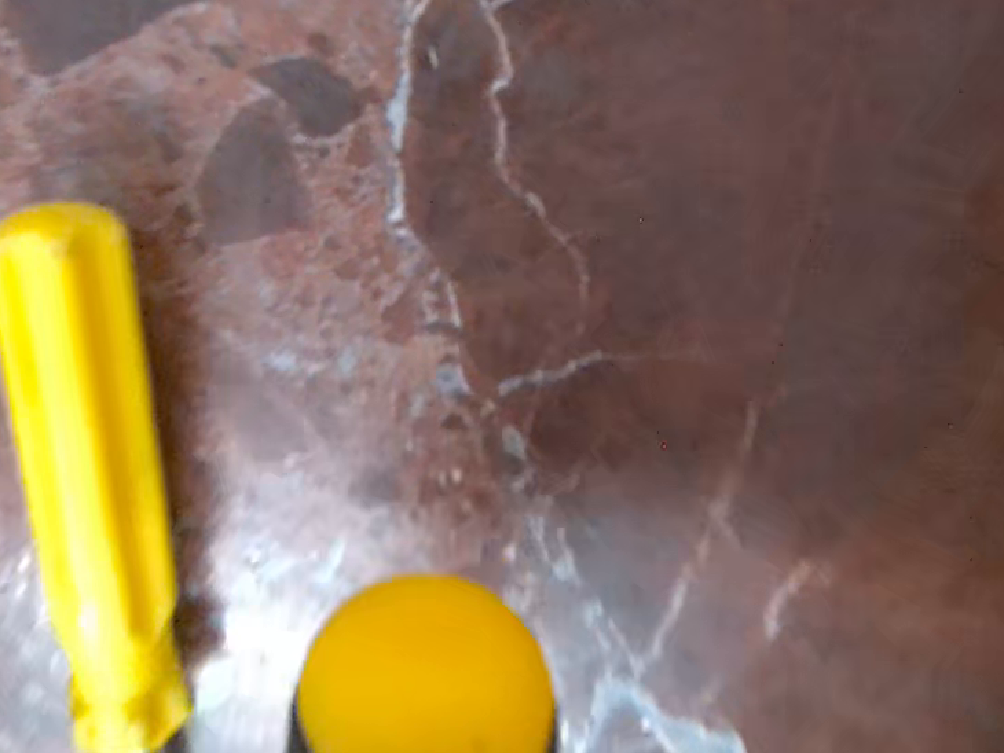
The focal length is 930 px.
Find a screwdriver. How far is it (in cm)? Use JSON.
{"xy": [55, 259], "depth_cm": 10.2}
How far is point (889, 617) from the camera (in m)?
0.123
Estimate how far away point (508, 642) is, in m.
0.074
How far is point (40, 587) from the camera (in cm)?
13.5
